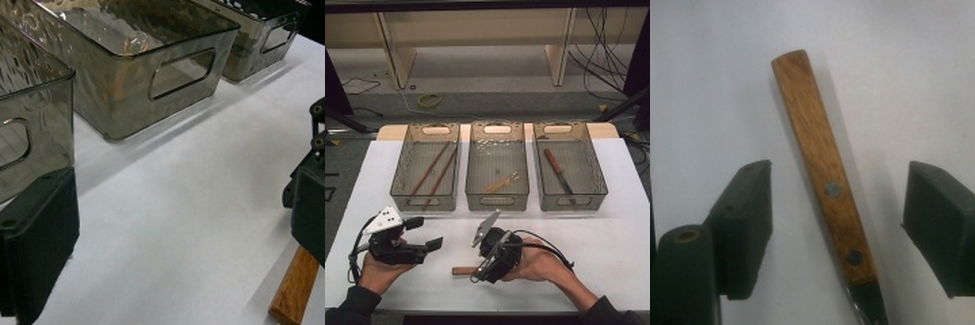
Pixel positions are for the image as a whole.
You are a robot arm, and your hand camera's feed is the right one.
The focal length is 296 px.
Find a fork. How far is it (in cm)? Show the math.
Position in the image: (823, 179)
Edge pixels: (816, 195), (848, 185)
Size in pixels = √((848 − 816)² + (195 − 185)²) = 34 px
Actual size ≈ 1.3 cm
Depth = focal length × actual size ÷ size in pixels = 296 × 1.3 ÷ 34 = 11.3 cm
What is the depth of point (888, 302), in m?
0.116
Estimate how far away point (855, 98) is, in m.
0.136
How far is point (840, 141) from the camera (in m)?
0.133
